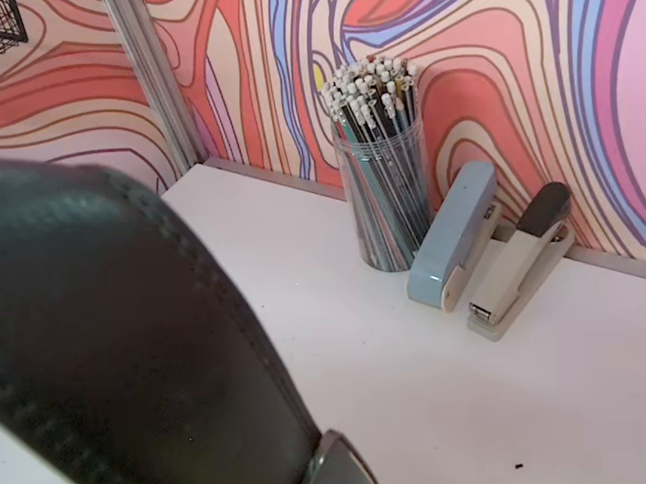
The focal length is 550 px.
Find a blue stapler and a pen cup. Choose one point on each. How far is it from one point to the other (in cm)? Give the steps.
Blue stapler: at (447, 260), depth ≈ 50.5 cm
Pen cup: at (381, 171), depth ≈ 49.9 cm
Gap in the image plane ≈ 9.7 cm
Depth gap = 50.5 - 49.9 = 0.6 cm
Total distance = √(gap in the image plane² + depth gap²) = √(9.7² + 0.6²) = 9.7 cm
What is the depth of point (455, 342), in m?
0.50
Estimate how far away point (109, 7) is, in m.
0.70
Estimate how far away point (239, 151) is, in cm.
79.8
